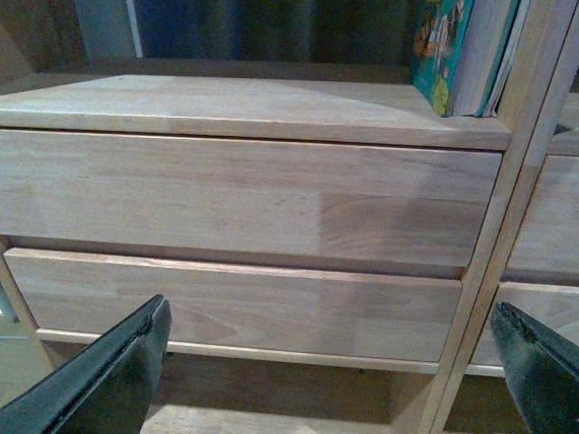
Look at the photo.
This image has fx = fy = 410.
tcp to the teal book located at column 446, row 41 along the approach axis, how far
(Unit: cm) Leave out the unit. 35.2
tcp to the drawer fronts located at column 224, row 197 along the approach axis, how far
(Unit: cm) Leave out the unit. 30.3
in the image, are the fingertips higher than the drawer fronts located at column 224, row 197 no
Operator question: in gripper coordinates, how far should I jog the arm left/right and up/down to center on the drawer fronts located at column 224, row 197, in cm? left 8.0, down 11.3
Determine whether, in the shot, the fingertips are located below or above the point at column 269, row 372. above
